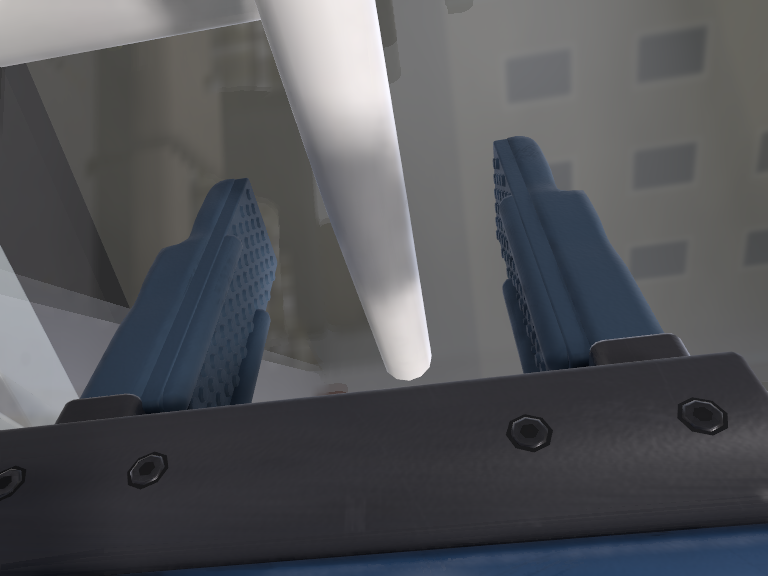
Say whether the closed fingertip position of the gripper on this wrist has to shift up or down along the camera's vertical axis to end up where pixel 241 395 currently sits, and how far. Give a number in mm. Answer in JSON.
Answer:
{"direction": "down", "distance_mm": 44}

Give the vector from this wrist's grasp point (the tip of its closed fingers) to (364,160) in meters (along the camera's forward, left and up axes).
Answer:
(-0.052, 0.002, 0.000)

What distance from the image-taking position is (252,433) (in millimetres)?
67

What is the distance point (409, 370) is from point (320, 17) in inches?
4.24

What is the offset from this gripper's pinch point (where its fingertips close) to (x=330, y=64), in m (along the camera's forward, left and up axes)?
(-0.067, 0.006, 0.011)

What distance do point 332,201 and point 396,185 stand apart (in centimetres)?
1.3

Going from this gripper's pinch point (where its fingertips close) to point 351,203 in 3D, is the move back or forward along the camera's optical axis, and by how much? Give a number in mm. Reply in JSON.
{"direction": "back", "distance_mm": 44}

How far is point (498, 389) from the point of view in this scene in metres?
0.07

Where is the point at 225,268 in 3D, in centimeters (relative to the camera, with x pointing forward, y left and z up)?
(11.7, 3.2, 0.4)

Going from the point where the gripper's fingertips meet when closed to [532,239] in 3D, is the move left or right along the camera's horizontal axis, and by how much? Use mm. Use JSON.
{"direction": "right", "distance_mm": 29}

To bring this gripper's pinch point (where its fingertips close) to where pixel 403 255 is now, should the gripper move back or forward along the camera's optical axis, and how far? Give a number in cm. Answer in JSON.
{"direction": "back", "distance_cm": 2.7}

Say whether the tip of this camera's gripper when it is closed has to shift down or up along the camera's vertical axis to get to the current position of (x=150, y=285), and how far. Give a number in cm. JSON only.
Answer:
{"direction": "down", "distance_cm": 2.1}

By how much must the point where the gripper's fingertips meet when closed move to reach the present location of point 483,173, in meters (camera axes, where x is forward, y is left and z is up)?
(1.965, -0.372, 0.404)

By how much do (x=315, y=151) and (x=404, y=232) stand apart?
0.03 meters

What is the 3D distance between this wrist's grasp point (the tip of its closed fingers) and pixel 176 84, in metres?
2.10

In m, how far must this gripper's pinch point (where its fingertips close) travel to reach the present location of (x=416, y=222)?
2.08

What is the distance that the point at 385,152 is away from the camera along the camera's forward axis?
0.10 m

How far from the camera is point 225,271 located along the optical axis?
116 millimetres

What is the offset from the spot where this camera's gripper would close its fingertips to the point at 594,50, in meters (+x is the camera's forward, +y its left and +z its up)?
(1.758, -0.708, 0.775)

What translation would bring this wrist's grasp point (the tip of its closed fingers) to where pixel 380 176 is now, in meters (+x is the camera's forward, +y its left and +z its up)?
(-0.048, -0.001, -0.002)
